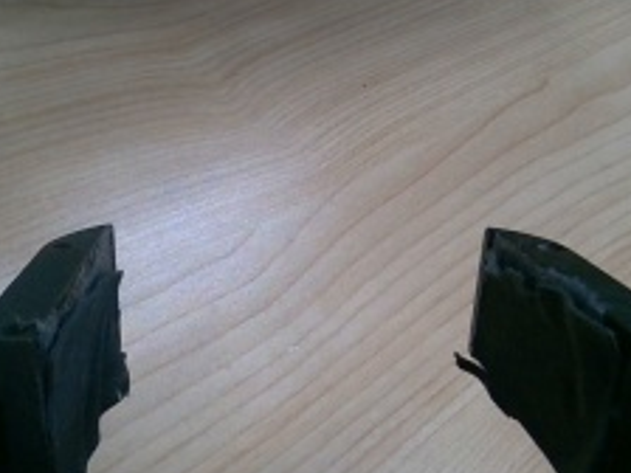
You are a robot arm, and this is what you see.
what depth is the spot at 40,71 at approx. 17.0 centimetres
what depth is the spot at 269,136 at approx. 19.7 centimetres
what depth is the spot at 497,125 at approx. 24.6 centimetres
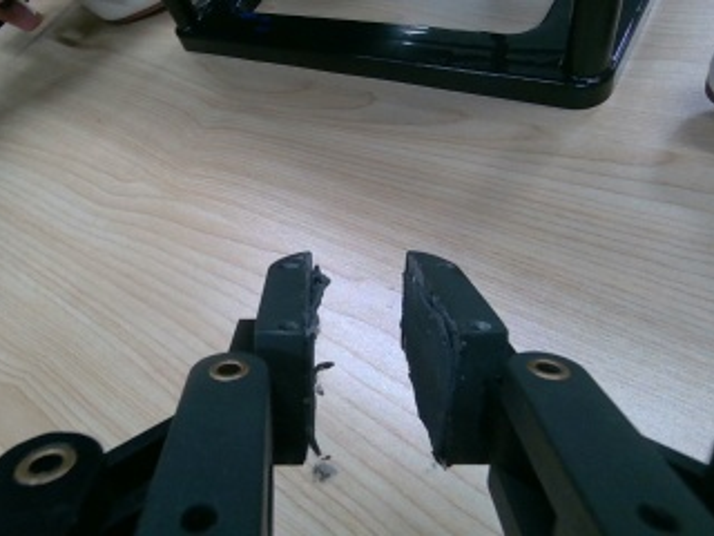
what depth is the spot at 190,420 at approx. 6.0 centimetres
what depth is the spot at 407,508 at approx. 15.5 centimetres
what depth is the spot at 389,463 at approx. 16.3 centimetres
